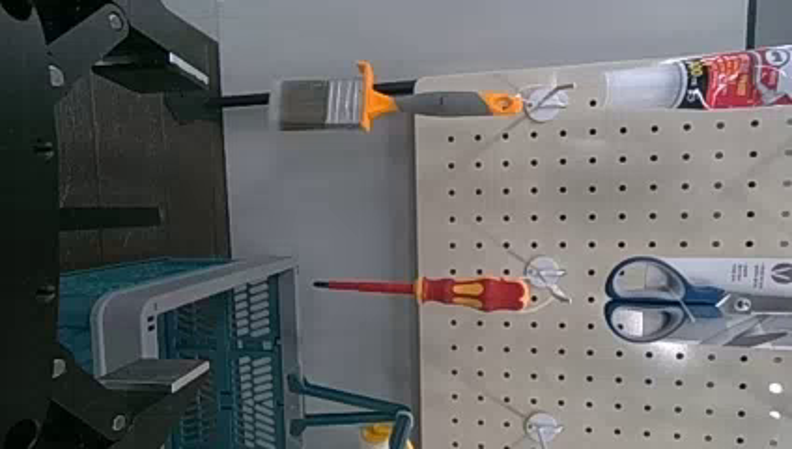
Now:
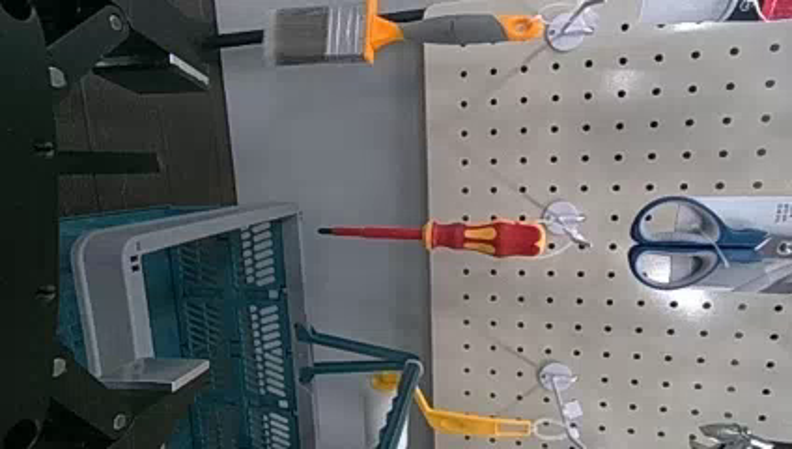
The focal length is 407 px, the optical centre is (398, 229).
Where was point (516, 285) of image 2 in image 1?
[501, 336]
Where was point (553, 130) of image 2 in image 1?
[533, 191]
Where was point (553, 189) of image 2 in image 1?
[535, 246]
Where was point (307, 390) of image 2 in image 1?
[297, 442]
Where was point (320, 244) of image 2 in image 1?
[315, 297]
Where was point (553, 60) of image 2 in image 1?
[532, 129]
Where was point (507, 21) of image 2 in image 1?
[490, 98]
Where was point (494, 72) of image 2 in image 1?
[478, 137]
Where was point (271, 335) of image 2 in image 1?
[263, 387]
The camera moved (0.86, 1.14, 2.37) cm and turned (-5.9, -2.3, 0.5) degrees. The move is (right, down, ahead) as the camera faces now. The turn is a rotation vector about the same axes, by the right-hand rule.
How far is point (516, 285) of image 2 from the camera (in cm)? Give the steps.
In image 1: (501, 336)
Lens distortion: small
Without the rotation = (501, 336) rotated by (5.9, 2.3, -0.5) degrees = (517, 292)
Shift in y = 292 - 285 = 7 px, too small to triangulate
Depth by eye ~ 43.2 cm
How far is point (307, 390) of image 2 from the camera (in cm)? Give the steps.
In image 1: (297, 442)
Lens distortion: small
Without the rotation = (297, 442) rotated by (5.9, 2.3, -0.5) degrees = (320, 390)
Shift in x = 320 - 307 = 13 px
Pixels from centre = 320 - 398 = -78 px
Depth = (focal length * move right - pixels from centre * move ahead) / shift = (407 * 0.86 - (-78) * 2.37) / 13 = (350.02 - (-184.86)) / 13 = 534.88 / 13 = 41.1 cm
